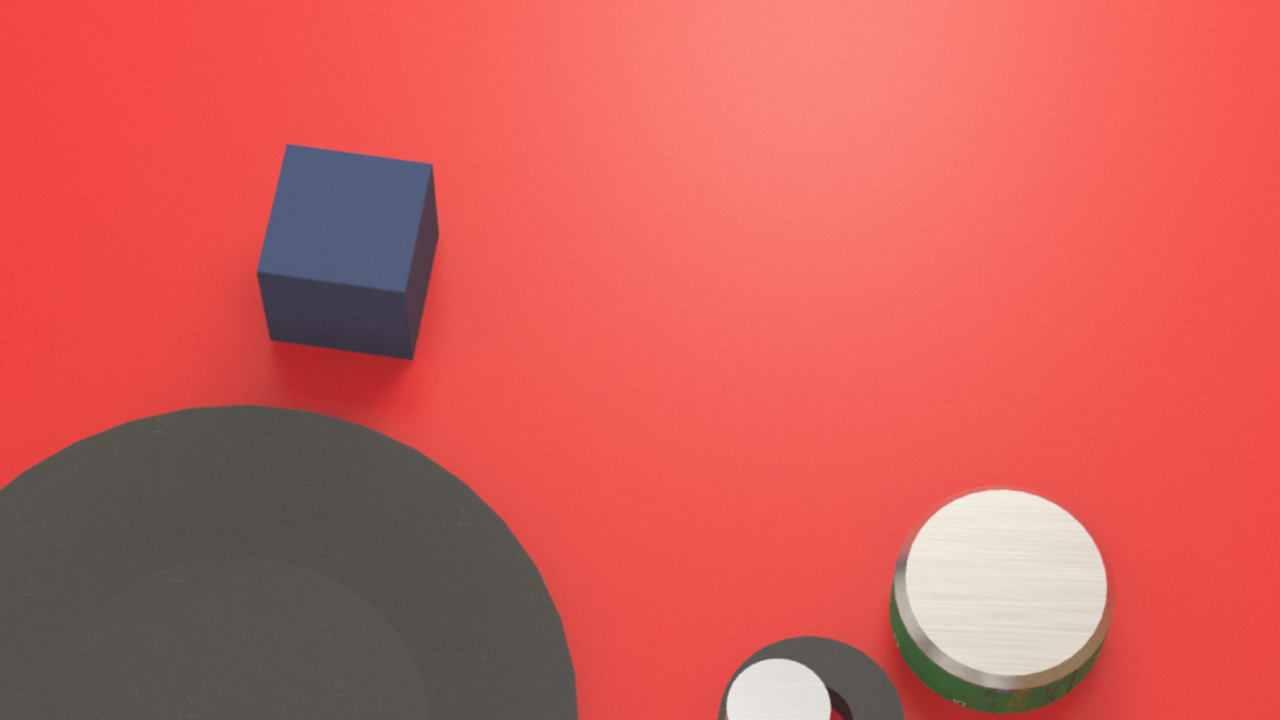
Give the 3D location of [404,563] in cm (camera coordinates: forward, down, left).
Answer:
(128.2, 8.0, 9.2)

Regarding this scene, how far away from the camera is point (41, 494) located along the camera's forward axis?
1282 millimetres

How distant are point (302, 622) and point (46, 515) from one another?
0.357 ft

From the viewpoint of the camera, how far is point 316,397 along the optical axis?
1325 millimetres

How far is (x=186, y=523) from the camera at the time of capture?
1290 millimetres

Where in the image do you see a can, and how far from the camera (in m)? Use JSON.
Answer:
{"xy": [1001, 599], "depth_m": 1.250}

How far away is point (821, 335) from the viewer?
1.340 meters

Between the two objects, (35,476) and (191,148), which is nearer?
(35,476)

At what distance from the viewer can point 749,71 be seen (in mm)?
1396

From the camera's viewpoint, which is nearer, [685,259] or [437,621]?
[437,621]

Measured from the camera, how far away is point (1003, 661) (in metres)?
1.239

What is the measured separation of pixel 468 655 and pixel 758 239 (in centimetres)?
22.2

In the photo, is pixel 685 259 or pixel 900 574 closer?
pixel 900 574

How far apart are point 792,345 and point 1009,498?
4.79 inches

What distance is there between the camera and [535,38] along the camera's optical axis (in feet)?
4.603

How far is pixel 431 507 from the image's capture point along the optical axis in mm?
1282

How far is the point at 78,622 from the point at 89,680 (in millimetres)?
25

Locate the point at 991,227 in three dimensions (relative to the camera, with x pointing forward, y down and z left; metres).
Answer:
(1.363, -0.055, -0.146)
